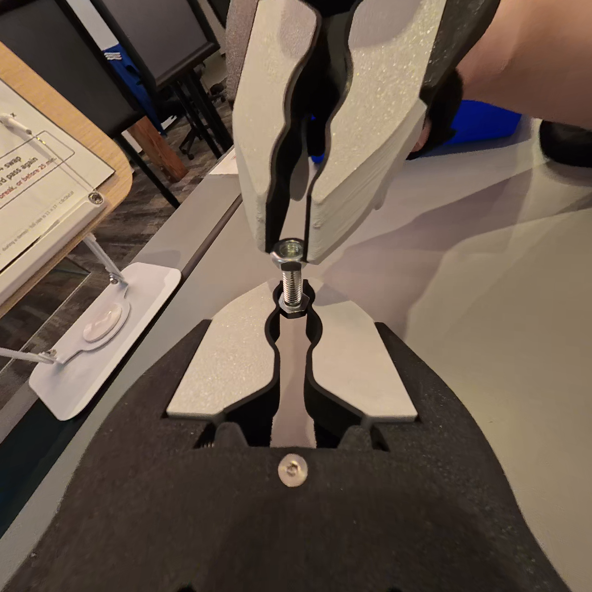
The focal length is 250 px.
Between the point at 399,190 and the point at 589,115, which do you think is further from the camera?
the point at 399,190

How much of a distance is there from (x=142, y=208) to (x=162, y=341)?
3031 mm

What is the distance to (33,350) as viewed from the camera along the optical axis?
1877 millimetres

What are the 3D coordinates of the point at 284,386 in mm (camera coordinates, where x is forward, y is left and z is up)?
(216, 10, -79)

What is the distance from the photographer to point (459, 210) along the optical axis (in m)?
0.257

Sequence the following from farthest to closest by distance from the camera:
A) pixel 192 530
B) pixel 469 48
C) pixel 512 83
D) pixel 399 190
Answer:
pixel 399 190 > pixel 512 83 > pixel 469 48 > pixel 192 530

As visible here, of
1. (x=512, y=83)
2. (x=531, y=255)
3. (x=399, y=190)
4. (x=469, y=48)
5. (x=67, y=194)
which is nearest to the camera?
(x=469, y=48)

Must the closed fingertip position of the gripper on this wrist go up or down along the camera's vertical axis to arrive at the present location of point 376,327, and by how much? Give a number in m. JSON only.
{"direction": "down", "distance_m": 0.020}

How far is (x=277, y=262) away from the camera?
0.093 m

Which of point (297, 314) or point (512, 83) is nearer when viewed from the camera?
point (297, 314)

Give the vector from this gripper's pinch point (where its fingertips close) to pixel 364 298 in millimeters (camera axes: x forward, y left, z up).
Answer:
(94, -67, -11)

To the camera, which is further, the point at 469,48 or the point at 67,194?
the point at 67,194

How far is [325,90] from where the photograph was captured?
10.4cm

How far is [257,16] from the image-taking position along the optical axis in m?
0.092

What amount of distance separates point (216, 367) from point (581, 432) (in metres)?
0.202

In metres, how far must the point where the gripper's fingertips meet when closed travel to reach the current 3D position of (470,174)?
0.274

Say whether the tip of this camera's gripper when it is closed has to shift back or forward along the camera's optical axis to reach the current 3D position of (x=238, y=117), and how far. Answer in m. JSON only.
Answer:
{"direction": "back", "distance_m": 0.052}

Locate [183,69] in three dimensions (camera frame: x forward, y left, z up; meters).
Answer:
(0.678, 0.307, 0.618)

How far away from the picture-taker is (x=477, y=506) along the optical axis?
0.048 m

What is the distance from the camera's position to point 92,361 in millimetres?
326

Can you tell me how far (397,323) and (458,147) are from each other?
26.3 cm

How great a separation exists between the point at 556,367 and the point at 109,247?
10.169ft

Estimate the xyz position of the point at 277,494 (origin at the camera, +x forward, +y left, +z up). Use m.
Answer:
(0.046, 0.003, -0.037)

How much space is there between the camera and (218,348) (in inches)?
3.24

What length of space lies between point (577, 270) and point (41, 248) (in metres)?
0.443

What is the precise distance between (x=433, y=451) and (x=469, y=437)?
11 mm

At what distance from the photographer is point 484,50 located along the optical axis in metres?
0.119
